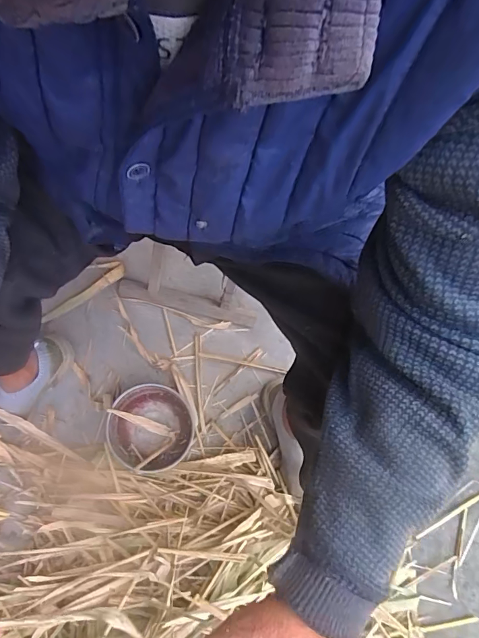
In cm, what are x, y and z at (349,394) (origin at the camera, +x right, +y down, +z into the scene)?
(8.3, 6.3, 33.5)

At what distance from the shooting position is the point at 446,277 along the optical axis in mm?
273

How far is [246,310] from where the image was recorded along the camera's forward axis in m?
0.907

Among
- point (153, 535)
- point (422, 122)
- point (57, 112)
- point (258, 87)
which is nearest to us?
point (258, 87)

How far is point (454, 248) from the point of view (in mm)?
264

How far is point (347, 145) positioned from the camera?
0.757 ft

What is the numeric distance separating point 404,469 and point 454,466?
35 millimetres

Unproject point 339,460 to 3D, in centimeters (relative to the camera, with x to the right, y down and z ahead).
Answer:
(6.8, 10.2, 29.4)

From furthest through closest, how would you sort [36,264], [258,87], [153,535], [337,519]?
1. [153,535]
2. [36,264]
3. [337,519]
4. [258,87]

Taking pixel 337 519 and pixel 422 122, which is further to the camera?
pixel 337 519

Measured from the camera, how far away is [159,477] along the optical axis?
29.88 inches

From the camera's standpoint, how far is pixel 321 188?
0.255 meters

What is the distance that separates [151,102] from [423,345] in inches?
8.75

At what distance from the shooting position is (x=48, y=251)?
44.8cm

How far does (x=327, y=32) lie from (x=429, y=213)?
12.1 cm

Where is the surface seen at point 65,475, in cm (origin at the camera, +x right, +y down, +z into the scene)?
(-32.9, 29.6, 70.5)

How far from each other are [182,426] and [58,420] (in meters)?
0.250

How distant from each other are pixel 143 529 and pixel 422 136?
687 millimetres

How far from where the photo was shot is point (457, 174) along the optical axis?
0.769ft

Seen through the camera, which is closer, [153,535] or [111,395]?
[153,535]

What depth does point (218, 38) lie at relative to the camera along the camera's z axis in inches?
7.00

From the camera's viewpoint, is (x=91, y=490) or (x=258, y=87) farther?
(x=91, y=490)

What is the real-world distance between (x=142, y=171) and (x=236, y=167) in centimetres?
6.9
